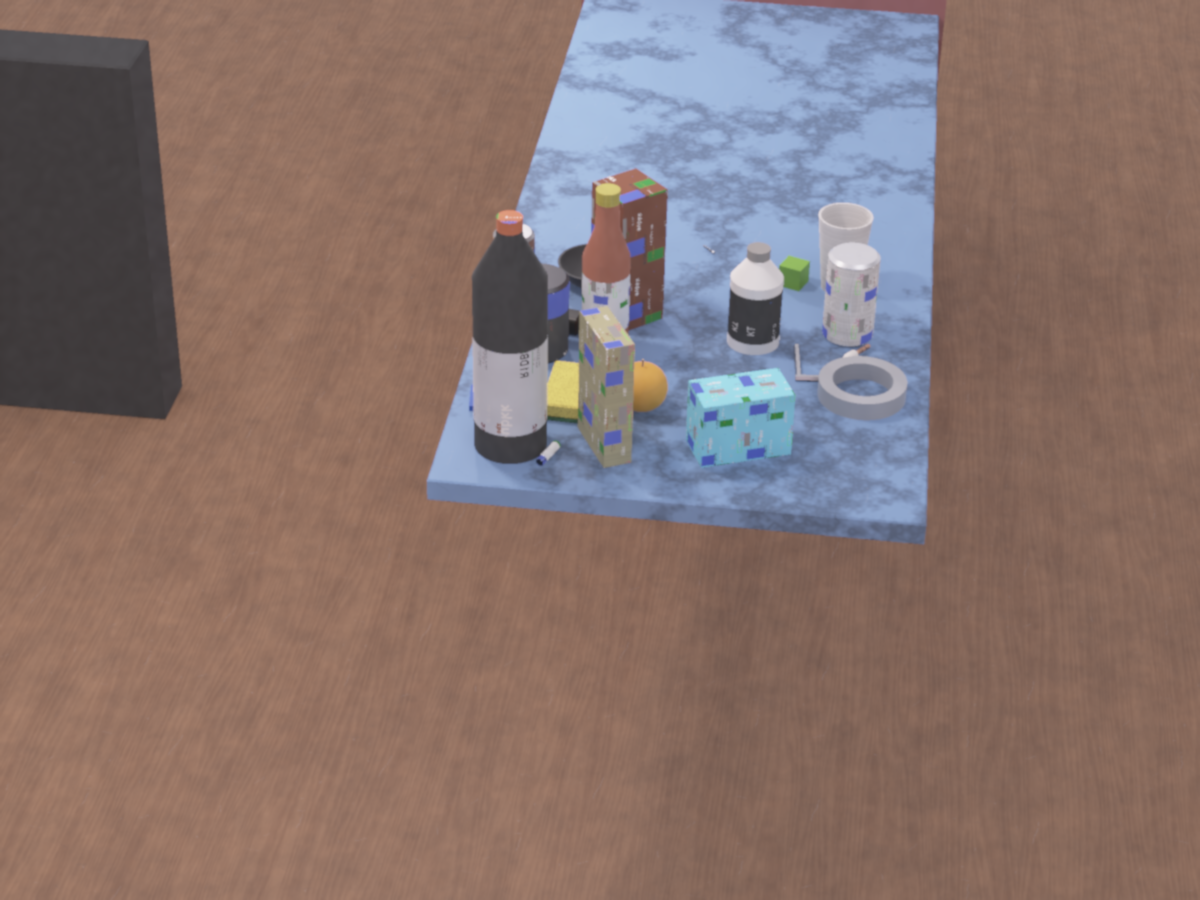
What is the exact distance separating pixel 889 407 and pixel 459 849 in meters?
1.060

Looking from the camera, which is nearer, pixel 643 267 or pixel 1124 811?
pixel 643 267

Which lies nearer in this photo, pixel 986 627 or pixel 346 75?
pixel 986 627

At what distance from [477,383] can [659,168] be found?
78.0 cm

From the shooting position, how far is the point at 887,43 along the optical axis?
380.7cm

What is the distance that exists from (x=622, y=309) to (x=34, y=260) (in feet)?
5.548

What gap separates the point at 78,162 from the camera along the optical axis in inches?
163.51

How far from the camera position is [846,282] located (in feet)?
9.792

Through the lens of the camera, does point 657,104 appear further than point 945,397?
No

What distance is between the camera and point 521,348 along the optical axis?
2722 millimetres

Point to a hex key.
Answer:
(799, 368)

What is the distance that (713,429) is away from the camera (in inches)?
109.63

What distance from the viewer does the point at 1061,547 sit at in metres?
4.171

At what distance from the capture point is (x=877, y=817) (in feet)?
11.795

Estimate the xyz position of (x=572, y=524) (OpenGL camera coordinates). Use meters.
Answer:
(-0.049, -0.133, -4.200)

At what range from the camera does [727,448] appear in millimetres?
2806

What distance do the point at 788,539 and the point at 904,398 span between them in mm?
1270

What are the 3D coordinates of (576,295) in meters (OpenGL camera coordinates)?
(-0.031, 0.205, -3.137)
